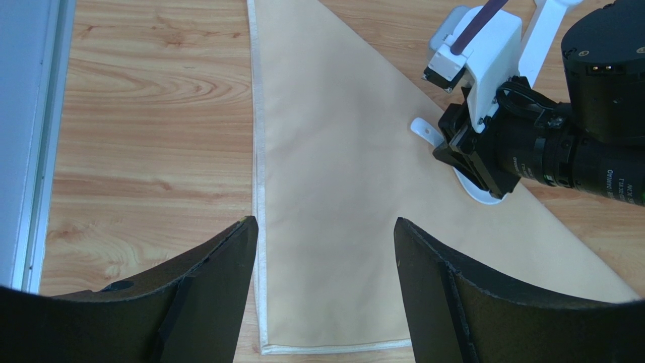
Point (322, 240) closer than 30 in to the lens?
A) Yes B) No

A

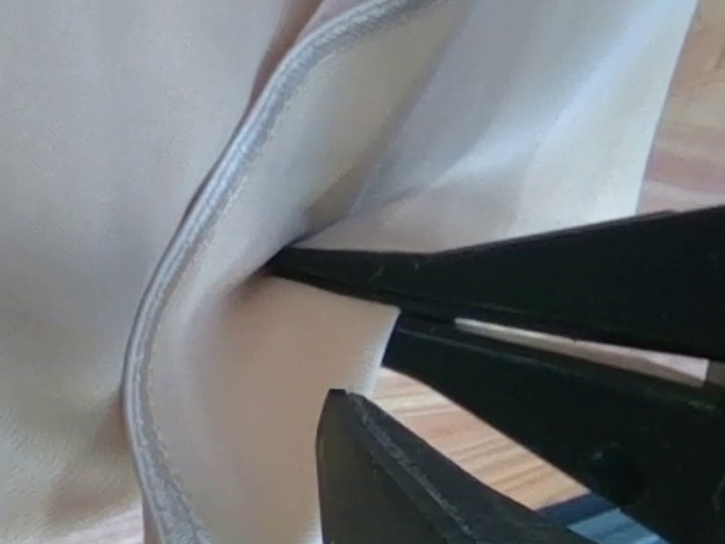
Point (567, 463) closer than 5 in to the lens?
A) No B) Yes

A

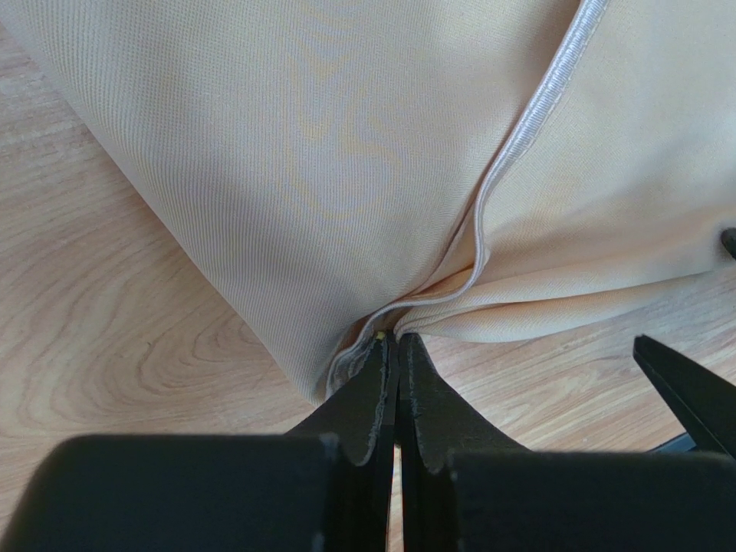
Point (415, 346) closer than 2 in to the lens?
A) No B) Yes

A

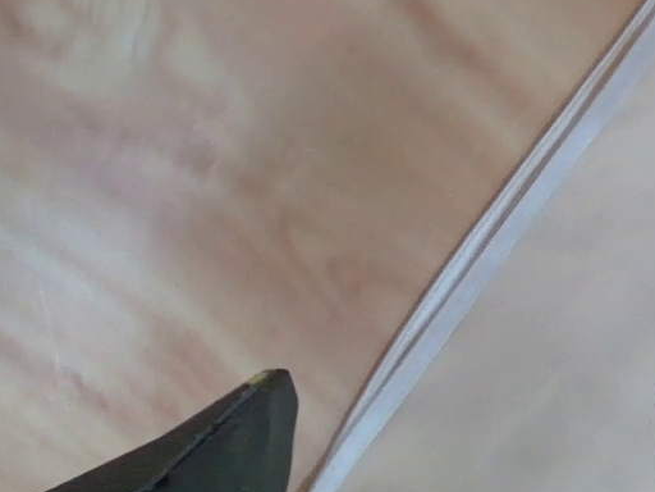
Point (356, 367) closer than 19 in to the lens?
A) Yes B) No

A

